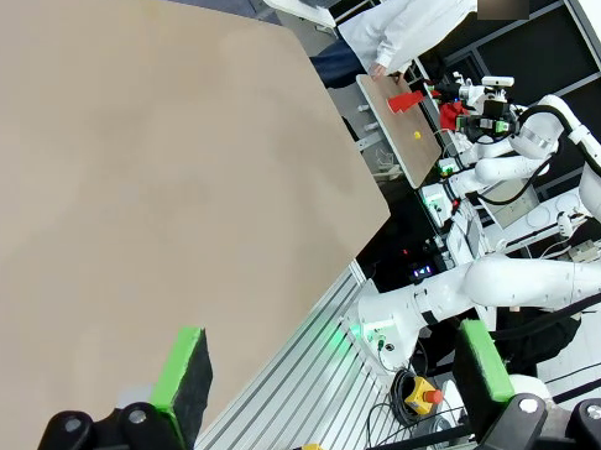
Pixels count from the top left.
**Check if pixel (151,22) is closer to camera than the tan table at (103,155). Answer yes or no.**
no

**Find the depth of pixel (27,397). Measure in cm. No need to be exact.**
31 centimeters

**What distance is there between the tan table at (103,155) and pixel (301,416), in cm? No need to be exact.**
58 centimeters

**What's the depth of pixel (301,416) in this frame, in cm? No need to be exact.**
79 centimeters

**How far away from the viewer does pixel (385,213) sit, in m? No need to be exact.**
1.18 meters

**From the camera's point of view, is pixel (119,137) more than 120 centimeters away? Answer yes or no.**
no

